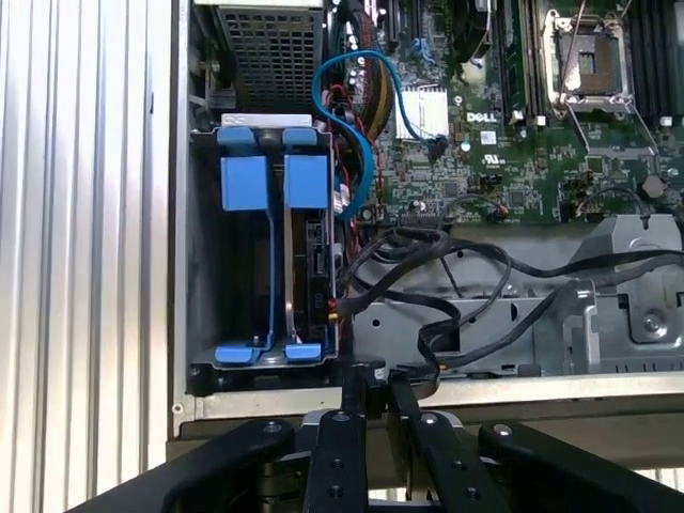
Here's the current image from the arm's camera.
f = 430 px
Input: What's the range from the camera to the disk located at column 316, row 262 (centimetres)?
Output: I'd estimate 20.7 centimetres.
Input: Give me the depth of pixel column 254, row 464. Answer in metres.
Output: Roughly 0.091 metres.
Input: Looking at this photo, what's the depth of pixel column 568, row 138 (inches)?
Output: I'd estimate 14.5 inches.
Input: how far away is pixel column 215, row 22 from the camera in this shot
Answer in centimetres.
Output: Looks like 21.3 centimetres.
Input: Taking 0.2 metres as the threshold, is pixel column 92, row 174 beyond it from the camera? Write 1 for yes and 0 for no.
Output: 1
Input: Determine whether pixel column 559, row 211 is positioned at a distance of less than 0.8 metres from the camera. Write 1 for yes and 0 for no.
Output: 1
